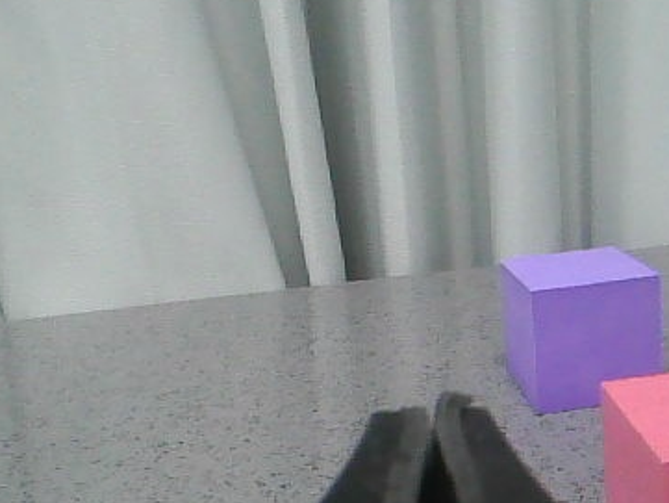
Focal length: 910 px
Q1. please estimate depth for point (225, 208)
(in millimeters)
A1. about 667 mm

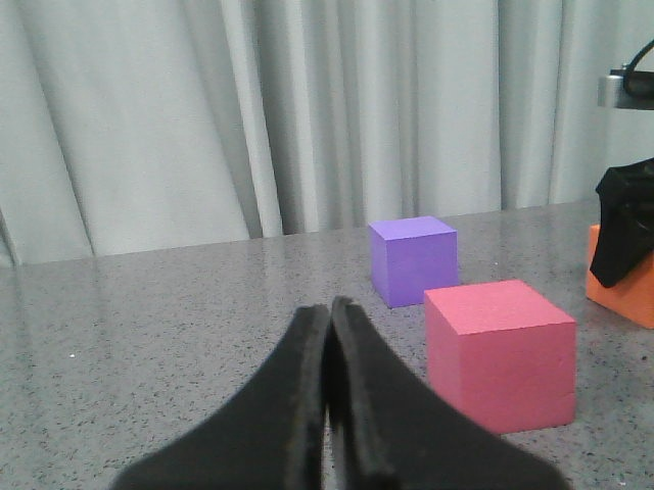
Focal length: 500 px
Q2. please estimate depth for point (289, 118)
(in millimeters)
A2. about 658 mm

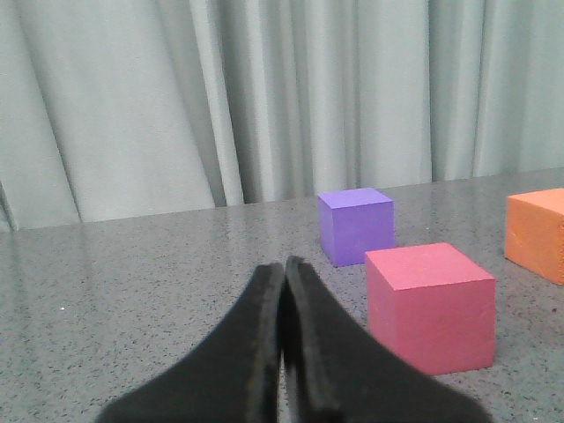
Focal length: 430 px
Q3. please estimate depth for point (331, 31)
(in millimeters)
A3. about 629 mm

